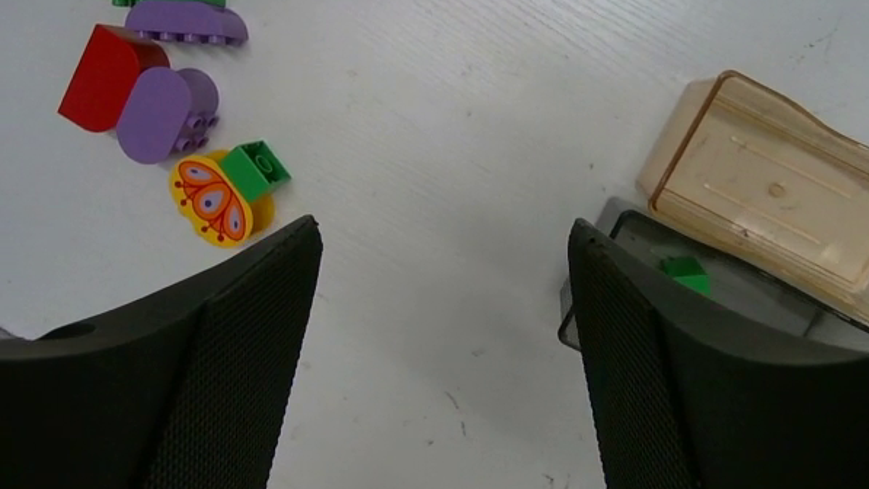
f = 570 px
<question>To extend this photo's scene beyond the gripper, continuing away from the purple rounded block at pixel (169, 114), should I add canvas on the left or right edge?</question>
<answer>Right</answer>
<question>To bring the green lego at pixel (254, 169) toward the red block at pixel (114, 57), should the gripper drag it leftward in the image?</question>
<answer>Yes</answer>
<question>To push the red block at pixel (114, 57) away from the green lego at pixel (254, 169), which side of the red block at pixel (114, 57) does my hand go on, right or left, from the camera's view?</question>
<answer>Right</answer>
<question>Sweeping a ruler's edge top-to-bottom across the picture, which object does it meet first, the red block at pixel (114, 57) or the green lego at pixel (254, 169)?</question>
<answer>The red block</answer>
